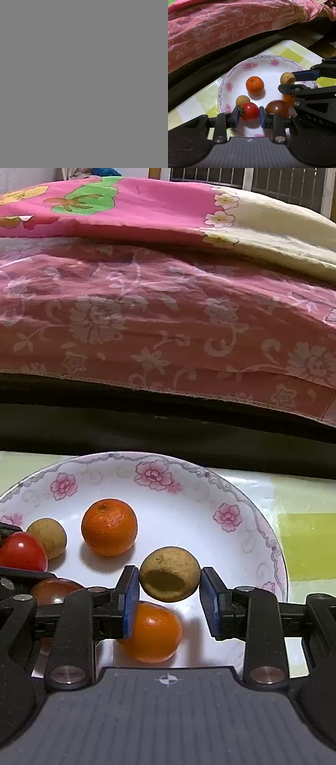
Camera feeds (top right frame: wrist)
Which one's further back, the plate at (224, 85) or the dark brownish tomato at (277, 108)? I'd go with the plate.
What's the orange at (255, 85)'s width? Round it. It's about 3 centimetres across.
